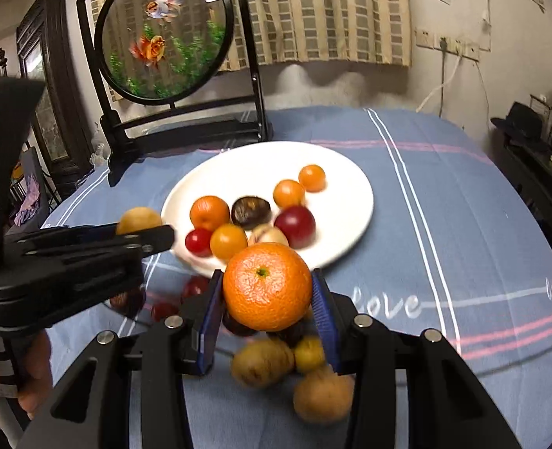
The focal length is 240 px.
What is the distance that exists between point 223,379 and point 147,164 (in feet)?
1.478

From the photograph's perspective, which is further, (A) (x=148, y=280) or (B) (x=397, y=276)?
(A) (x=148, y=280)

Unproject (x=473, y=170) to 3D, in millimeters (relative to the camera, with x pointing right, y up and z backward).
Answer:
(323, 83, -288)

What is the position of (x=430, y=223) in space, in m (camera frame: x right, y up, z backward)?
(0.180, 0.000, -0.238)

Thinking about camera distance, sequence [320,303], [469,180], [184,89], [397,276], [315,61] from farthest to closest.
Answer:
[315,61] → [184,89] → [469,180] → [397,276] → [320,303]

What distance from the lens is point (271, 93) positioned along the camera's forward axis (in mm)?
952

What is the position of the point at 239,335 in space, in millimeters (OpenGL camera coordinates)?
(-30, -93, -185)

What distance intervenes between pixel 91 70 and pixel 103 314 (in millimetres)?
477

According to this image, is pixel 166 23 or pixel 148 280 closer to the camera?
pixel 148 280

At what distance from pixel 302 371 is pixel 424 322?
0.111 metres

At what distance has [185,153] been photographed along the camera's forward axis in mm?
466

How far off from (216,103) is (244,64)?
52.5 centimetres

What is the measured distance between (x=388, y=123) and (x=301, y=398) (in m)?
0.483

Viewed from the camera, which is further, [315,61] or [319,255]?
[315,61]

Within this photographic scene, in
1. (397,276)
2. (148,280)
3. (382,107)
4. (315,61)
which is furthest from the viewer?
(382,107)

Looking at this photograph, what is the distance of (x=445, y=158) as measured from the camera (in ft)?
1.032

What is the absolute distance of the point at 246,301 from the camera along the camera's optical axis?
3.88 inches

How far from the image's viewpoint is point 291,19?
2.202 feet

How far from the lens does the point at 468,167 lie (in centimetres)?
29.5

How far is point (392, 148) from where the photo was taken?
35.2 cm

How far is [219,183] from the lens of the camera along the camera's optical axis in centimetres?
34.6

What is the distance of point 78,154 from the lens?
3.498 ft

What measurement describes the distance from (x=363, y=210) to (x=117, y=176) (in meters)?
0.489
